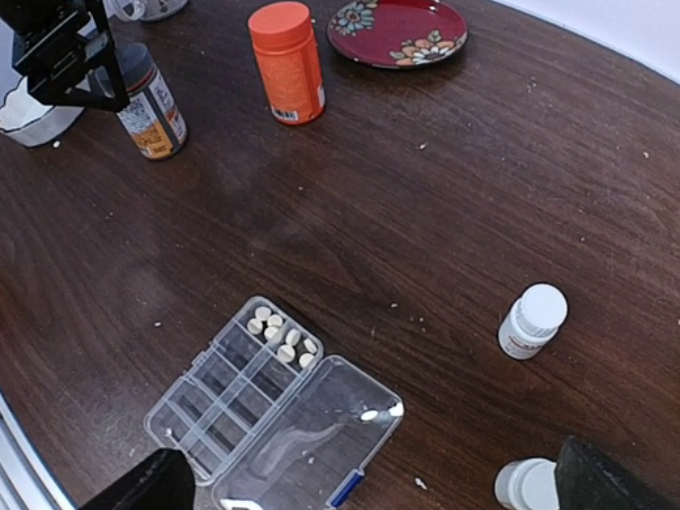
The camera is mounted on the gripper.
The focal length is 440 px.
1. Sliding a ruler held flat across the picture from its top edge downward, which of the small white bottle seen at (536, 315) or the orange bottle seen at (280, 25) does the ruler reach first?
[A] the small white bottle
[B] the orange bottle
[B] the orange bottle
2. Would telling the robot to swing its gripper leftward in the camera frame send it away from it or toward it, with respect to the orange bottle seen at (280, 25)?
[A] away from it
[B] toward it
[B] toward it
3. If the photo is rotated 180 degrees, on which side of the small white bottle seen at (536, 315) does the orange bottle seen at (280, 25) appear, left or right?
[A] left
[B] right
[B] right
